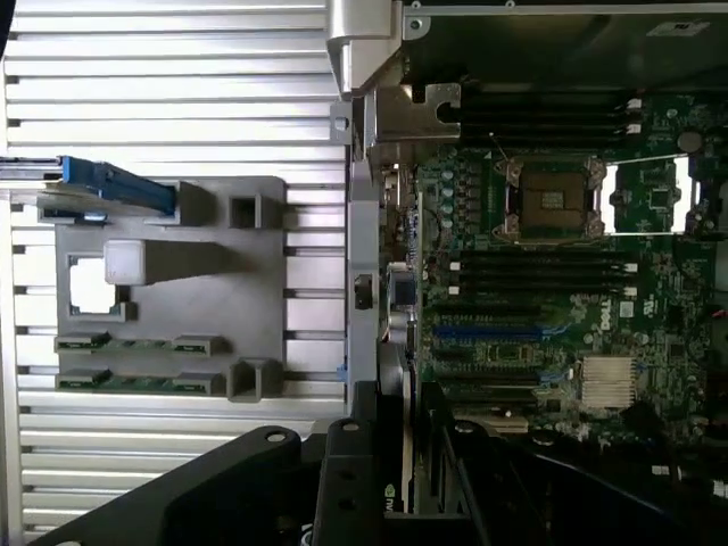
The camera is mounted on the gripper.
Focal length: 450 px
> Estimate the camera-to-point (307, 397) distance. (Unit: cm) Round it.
~42 cm
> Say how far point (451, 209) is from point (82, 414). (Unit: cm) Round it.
~41 cm
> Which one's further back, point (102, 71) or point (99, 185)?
Point (102, 71)
